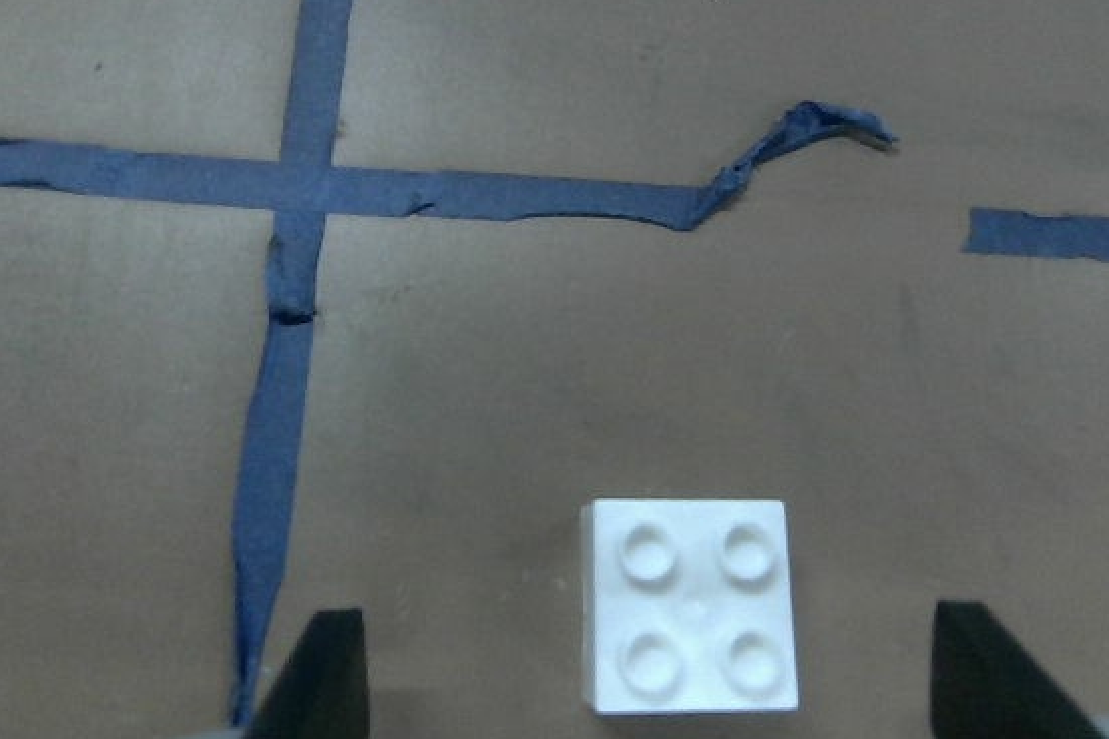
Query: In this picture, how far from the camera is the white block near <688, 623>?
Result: ~14.7 centimetres
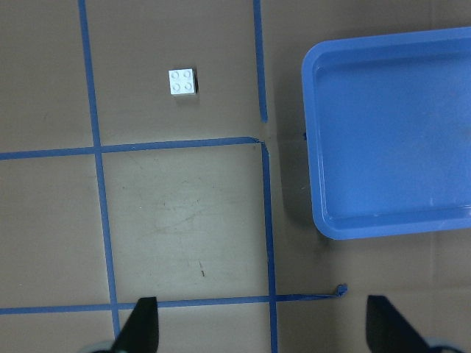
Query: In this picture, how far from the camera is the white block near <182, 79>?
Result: ~46.5 centimetres
